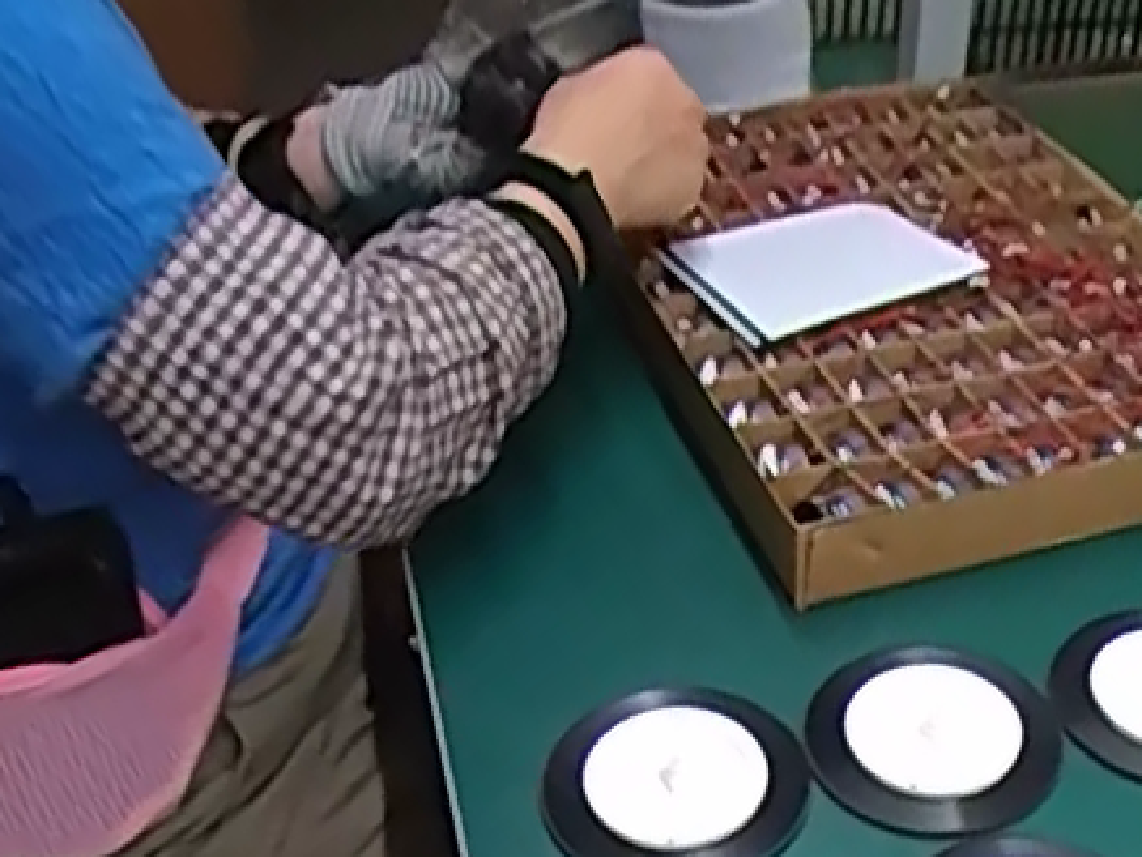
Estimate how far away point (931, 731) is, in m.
0.584
